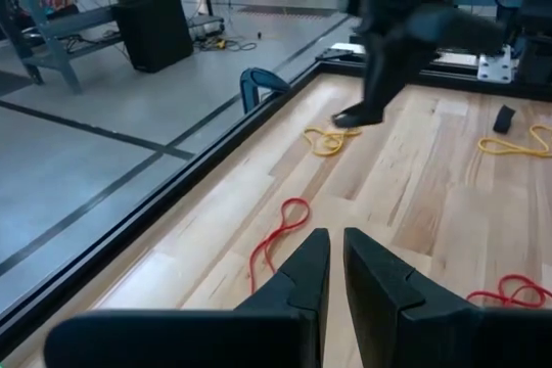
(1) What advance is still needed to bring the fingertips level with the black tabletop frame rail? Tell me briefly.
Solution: 9.6 cm forward.
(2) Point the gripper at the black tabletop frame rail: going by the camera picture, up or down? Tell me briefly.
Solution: It has to go down to point at the black tabletop frame rail.
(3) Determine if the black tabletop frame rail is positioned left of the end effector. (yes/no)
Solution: Yes.
